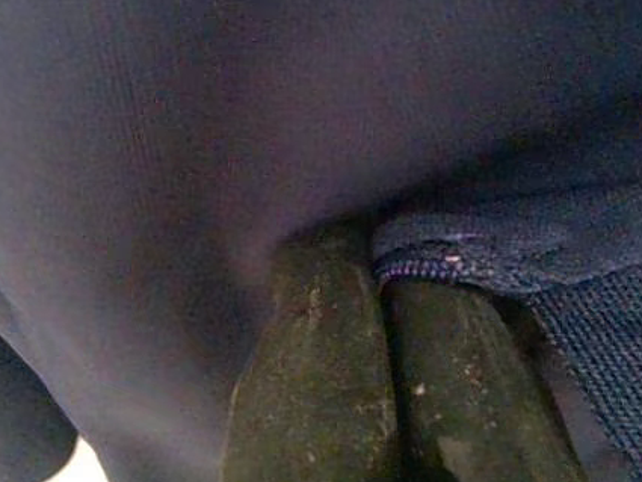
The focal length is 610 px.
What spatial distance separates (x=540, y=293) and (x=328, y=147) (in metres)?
0.034

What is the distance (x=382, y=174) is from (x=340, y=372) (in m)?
0.032

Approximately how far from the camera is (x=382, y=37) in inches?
2.83

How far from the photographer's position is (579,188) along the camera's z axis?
0.251ft

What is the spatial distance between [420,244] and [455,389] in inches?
0.77

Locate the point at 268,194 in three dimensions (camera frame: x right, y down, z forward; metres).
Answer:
(-0.008, -0.007, 0.088)

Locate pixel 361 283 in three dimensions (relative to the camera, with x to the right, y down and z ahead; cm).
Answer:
(0.5, 0.5, 7.3)

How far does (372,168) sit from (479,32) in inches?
0.90

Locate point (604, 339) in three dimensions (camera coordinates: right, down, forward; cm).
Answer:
(3.5, 1.2, 7.4)

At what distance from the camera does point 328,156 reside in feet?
0.276

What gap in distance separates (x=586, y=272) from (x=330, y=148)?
3.7 cm

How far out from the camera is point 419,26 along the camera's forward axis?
7.0 cm

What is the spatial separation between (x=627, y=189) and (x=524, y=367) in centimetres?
2.8

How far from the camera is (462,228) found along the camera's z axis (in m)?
0.073

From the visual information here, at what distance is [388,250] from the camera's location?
0.245 ft

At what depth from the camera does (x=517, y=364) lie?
0.213ft

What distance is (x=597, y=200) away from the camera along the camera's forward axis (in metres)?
0.075

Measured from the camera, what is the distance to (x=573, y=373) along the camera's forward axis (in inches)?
2.92
